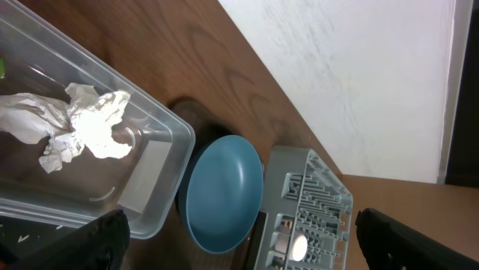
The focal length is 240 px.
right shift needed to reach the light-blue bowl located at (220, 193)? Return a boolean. False
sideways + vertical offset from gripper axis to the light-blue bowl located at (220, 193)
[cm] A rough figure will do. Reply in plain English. The in-plane displacement from the gripper axis to the light-blue bowl located at (220, 193) amounts to 4 cm left and 24 cm down.
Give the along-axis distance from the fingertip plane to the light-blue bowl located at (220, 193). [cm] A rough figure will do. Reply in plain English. For the fingertips to be even with the light-blue bowl located at (220, 193), the arm must advance 30 cm.
